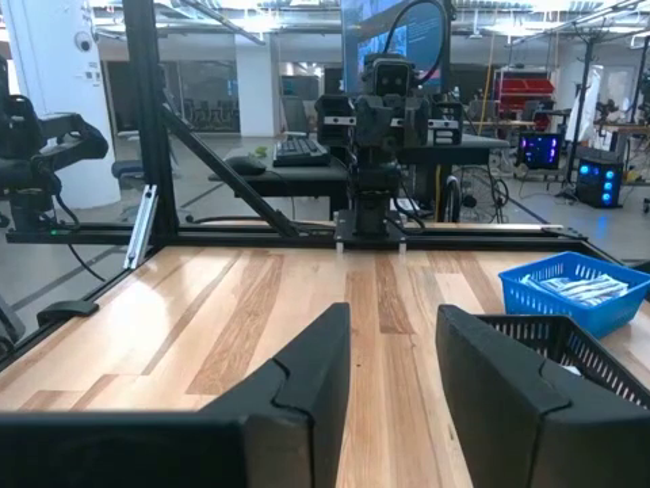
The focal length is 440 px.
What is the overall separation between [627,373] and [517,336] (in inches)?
3.94

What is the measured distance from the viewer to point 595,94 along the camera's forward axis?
3.799m

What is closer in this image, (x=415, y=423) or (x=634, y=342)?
(x=415, y=423)

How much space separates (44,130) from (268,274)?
398 millimetres

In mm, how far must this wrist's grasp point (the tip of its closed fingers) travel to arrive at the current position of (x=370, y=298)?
465

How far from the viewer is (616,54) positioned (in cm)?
389.6

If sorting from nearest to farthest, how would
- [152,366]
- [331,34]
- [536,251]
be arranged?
[152,366]
[536,251]
[331,34]

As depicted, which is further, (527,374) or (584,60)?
(584,60)

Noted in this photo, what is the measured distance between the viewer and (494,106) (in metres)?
3.718

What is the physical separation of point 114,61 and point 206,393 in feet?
13.878

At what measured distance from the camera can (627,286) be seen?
1.586ft

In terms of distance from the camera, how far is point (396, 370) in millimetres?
414

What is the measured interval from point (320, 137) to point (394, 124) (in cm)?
9.7

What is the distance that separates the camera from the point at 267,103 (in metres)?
4.089

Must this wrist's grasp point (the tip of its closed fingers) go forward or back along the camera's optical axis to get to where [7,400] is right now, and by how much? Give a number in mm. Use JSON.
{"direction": "forward", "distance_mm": 270}

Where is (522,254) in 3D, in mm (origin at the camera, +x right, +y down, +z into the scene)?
(337, 18, 732)

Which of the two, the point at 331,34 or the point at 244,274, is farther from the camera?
the point at 331,34

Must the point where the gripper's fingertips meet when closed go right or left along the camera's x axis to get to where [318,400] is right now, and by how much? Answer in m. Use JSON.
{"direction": "left", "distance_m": 0.018}

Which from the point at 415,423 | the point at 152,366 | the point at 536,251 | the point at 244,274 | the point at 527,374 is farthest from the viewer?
the point at 536,251

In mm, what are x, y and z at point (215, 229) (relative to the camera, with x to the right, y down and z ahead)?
(-197, -26, 817)

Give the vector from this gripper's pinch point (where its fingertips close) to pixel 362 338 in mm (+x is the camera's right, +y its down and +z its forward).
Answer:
(23, 83, 365)

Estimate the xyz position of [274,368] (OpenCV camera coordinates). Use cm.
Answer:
(-0.8, 2.0, 7.2)

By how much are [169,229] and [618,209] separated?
438.8 cm

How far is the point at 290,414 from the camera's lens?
57 millimetres

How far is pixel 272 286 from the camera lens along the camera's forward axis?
1.978ft

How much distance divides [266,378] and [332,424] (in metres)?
0.016

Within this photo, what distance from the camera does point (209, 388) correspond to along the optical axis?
39.0 cm
